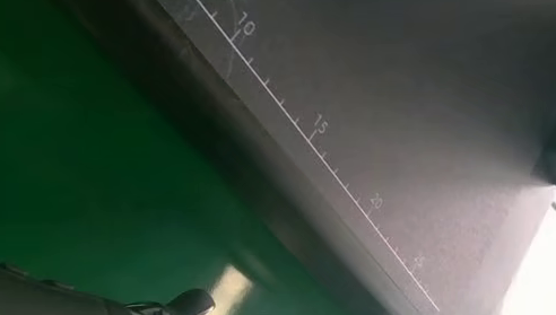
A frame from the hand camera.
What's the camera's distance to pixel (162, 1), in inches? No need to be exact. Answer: That's 6 in.
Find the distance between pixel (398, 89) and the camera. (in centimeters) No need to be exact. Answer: Looks like 22 cm.
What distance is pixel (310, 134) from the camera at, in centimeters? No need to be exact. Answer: Its depth is about 19 cm.
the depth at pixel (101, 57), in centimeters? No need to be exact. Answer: About 19 cm from the camera.
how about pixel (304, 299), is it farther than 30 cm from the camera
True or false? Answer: False
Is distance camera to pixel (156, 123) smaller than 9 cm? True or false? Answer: False
